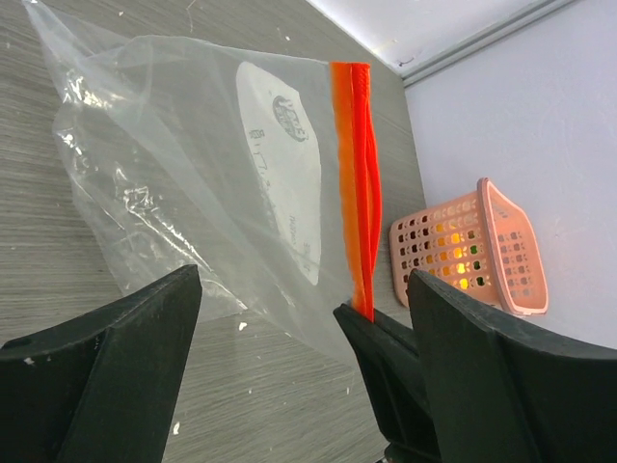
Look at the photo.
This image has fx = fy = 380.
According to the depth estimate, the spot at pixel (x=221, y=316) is 361 mm from the camera.
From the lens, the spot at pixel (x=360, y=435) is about 472 mm away.
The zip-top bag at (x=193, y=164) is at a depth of 386 mm.
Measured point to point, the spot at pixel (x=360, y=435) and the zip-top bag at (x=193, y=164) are 383 mm apart.
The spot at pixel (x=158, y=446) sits 106 mm from the camera.
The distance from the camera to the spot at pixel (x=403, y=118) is 826 mm.
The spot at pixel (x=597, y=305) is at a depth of 651 mm.
